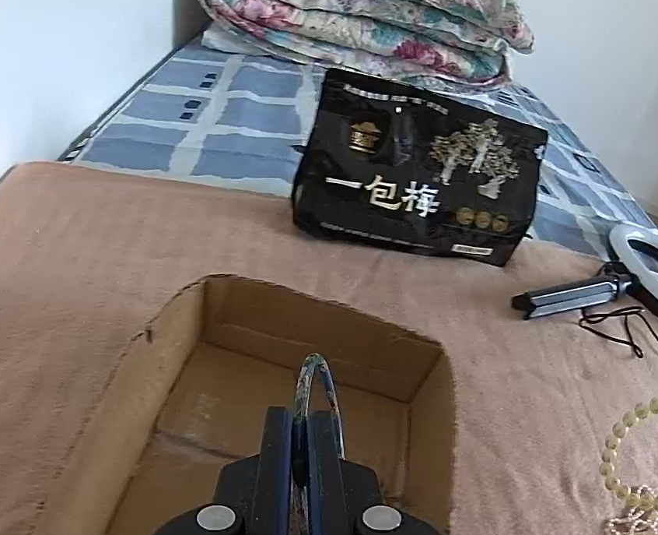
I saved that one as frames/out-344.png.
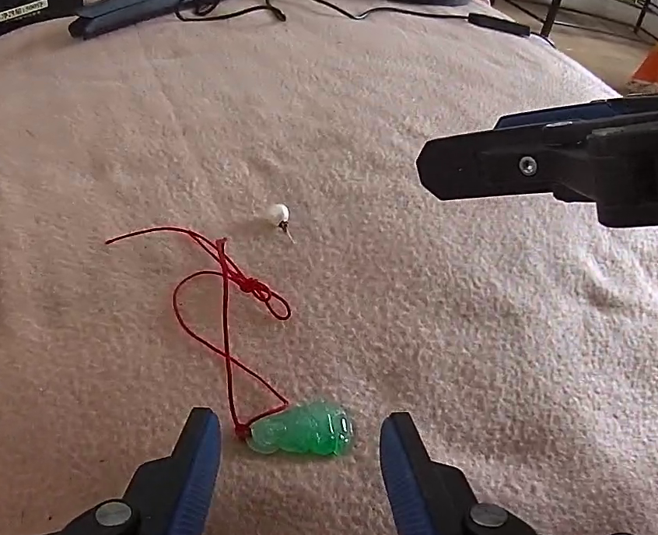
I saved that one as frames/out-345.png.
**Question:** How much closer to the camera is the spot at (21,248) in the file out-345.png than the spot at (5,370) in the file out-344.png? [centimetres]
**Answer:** 9.9

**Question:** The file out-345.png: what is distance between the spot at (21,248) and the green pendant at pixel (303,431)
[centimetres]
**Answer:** 13.1

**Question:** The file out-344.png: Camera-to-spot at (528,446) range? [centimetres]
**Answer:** 31.8

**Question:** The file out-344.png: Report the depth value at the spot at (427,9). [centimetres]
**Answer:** 91.4

